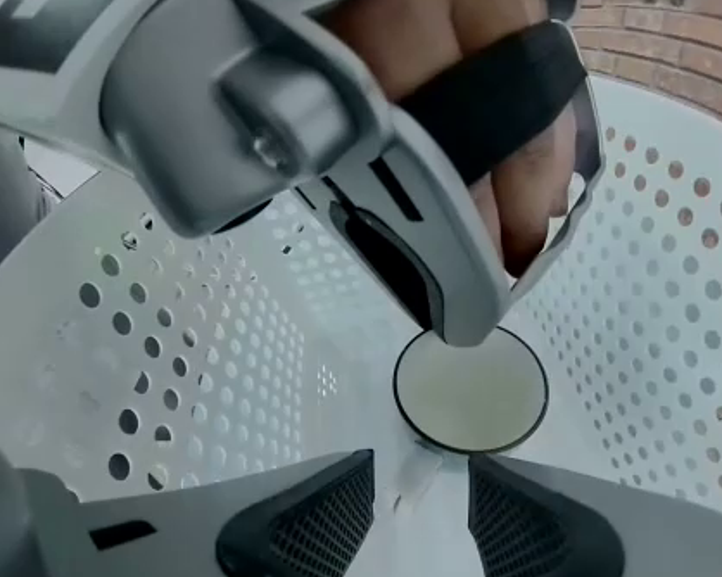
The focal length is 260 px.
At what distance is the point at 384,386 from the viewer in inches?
9.32

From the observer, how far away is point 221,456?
116 mm

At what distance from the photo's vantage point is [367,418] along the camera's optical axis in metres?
0.21

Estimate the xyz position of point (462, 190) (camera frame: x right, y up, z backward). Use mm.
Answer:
(26, 27, -66)

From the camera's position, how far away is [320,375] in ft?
0.81

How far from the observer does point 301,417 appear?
20.9 centimetres

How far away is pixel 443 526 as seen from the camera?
0.14 m

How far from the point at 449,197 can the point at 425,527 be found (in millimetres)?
212

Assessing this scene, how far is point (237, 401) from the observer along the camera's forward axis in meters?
0.14

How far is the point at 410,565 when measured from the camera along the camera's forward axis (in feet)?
0.40

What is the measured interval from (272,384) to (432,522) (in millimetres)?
159

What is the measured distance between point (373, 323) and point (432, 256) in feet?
0.63

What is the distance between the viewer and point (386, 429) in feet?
0.67

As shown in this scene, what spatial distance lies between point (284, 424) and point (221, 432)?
6.7 centimetres

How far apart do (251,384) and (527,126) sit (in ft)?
0.63

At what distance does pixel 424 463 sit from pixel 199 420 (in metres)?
0.17

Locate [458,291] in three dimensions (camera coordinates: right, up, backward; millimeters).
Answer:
(35, 0, -91)

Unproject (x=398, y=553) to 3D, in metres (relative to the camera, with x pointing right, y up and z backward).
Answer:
(0.017, -0.186, -0.129)
